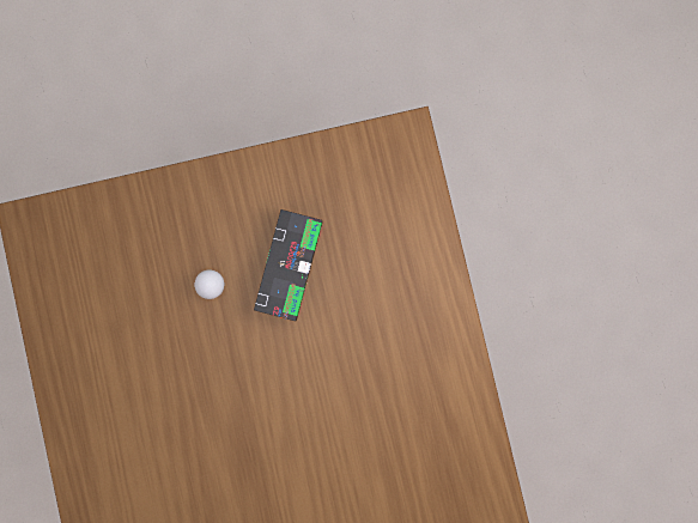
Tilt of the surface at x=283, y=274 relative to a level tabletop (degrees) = 0
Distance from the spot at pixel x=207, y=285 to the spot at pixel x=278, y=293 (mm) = 102
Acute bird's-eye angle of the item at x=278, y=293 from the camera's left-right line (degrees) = 75
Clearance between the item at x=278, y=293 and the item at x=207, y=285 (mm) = 53
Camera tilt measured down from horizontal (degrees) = 86
